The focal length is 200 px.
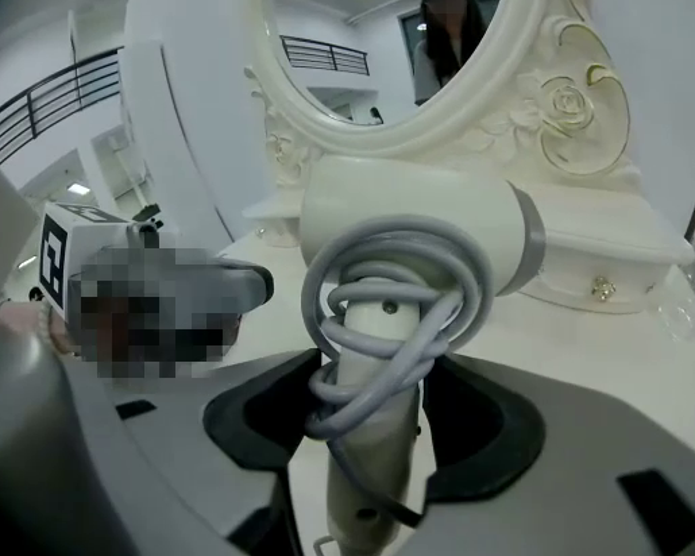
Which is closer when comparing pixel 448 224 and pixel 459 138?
pixel 448 224

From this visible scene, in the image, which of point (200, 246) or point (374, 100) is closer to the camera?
point (200, 246)

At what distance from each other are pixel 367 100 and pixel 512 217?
571.8 centimetres

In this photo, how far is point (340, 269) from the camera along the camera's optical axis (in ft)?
0.262

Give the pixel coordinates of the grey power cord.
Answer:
[390, 312]

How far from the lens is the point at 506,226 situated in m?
0.061

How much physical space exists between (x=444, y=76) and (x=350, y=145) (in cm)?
74.8

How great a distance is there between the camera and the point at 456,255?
0.064 meters

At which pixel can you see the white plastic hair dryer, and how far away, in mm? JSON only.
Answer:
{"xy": [410, 232], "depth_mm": 64}

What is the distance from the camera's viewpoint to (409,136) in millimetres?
234

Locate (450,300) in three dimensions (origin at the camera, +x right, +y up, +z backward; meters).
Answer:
(0.038, -0.009, -0.070)

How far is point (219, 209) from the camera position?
108.3 cm

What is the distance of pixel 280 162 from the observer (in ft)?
1.414

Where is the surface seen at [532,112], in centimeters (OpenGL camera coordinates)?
(20.3, 18.0, -12.6)

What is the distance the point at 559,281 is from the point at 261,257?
0.502m

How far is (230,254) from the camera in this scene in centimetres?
50.5

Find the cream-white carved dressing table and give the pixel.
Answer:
(572,352)

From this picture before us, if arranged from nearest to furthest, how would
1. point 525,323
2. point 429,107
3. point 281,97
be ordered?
point 525,323 < point 429,107 < point 281,97

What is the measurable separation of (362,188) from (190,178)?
4.327ft

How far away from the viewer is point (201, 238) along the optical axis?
1.056 meters
